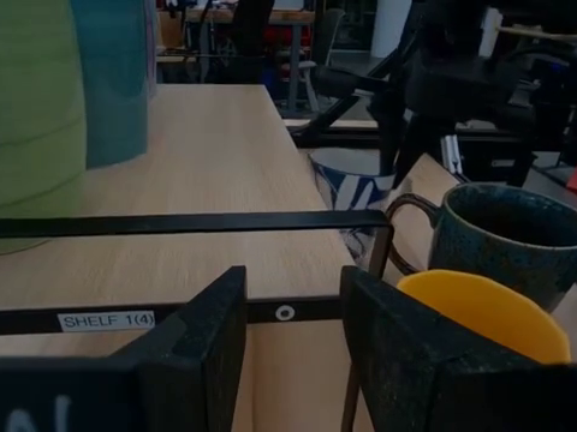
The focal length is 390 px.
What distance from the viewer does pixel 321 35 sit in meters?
2.912

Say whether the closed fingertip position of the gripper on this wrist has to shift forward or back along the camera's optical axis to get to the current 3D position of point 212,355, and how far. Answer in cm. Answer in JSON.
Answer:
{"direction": "back", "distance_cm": 4.8}

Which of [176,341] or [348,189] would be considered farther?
[348,189]

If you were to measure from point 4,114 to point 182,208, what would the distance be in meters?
0.091

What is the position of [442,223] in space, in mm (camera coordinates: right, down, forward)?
(118, 6, 305)

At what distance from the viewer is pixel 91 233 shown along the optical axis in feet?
0.401

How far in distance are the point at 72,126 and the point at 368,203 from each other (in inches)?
9.51

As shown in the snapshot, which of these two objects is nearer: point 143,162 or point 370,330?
point 370,330

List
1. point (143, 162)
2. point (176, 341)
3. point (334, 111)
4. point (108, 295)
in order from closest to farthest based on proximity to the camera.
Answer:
1. point (176, 341)
2. point (108, 295)
3. point (143, 162)
4. point (334, 111)

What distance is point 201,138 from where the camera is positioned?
1.005 ft

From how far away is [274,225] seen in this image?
0.436ft

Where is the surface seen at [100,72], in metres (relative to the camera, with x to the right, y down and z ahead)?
(-0.110, -0.084, 0.220)

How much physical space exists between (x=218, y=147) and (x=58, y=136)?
145 mm

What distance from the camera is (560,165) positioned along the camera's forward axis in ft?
10.229

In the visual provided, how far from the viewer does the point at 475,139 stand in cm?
73.6

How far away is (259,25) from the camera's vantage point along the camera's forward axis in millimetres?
590

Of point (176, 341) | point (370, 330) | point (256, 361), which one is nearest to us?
point (176, 341)

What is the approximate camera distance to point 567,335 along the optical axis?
347 millimetres

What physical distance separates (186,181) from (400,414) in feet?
0.623

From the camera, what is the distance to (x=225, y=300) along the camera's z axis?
0.081 meters

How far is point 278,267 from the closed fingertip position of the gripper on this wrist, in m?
0.052

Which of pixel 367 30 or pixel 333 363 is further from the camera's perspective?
pixel 367 30

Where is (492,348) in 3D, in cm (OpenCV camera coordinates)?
(3.3, 2.2, 6.5)

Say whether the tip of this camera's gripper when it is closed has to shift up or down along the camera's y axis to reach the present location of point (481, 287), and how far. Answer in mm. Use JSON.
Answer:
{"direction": "down", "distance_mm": 24}

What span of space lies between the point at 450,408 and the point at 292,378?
0.808 feet

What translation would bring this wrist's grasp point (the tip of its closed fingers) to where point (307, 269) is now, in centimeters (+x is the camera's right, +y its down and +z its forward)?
(0.4, 0.2, 5.2)

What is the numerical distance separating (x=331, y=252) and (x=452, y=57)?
0.216 meters
